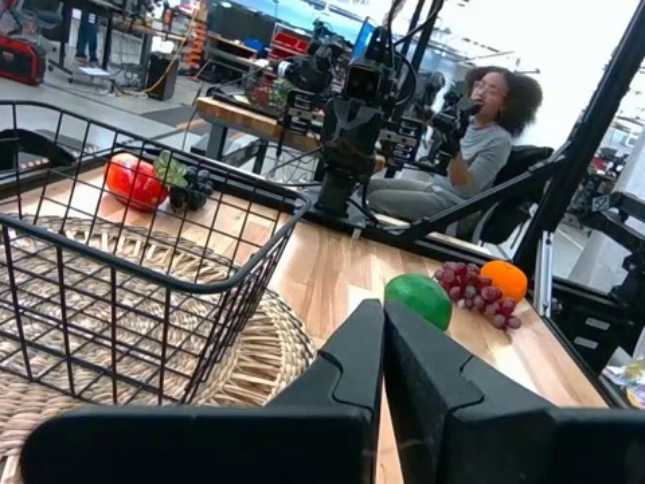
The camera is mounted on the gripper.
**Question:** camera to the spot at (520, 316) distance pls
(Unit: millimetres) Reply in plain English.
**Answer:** Looking through the camera, the spot at (520, 316) is about 626 millimetres away.

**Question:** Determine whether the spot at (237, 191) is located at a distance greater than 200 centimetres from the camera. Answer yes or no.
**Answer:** no

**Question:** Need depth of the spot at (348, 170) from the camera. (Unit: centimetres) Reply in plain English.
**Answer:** Relative to the camera, the spot at (348, 170) sits at a depth of 72.5 centimetres.

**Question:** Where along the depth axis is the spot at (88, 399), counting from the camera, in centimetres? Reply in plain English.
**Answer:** Along the camera's viewing axis, the spot at (88, 399) is 28.9 centimetres out.

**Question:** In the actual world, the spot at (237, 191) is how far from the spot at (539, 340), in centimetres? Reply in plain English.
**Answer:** In the real scene, the spot at (237, 191) and the spot at (539, 340) are separated by 52.1 centimetres, point to point.

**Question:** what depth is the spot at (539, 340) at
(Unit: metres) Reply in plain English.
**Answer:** The distance between the lens and the spot at (539, 340) is 0.572 metres.

